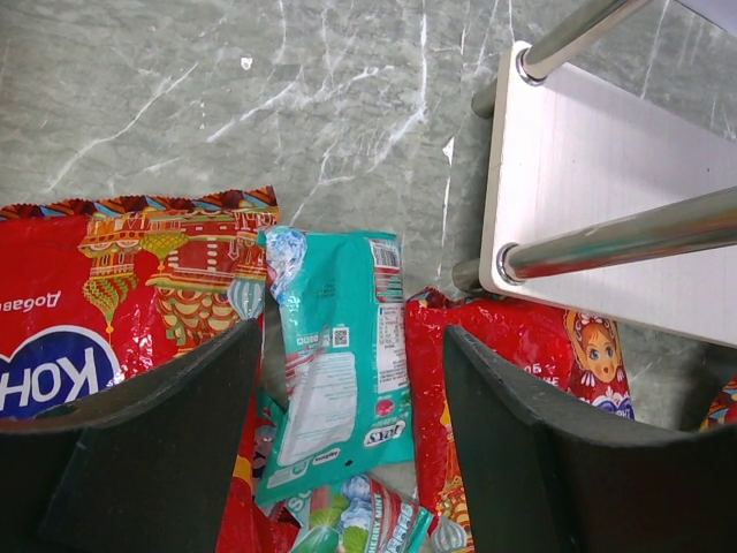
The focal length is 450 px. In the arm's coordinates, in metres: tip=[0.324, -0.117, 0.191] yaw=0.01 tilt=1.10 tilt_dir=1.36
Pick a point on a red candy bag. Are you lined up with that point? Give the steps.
Red candy bag: pixel (541, 339)
Going straight down, the gripper lands at: (279, 341)
Gap right in the picture ≈ 0.197 m
Gap up in the picture ≈ 0.007 m
Picture right, in the arm's axes = (cos(yaw), sin(yaw)) = (cos(0.01), sin(0.01)) = (1.000, 0.010)
Picture up, in the arm's axes = (-sin(yaw), cos(yaw)) = (-0.010, 1.000)
Move = gap right · picture right + gap up · picture up = 0.197 · (1.000, 0.010) + 0.007 · (-0.010, 1.000) = (0.197, 0.009) m
Target = tip + move = (0.324, -0.117) + (0.197, 0.009) = (0.521, -0.108) m
Length of the move = √(0.197² + 0.009²) = 0.197 m
Lined up (within 0.02 m)? 0.197 ≥ 0.02, so no
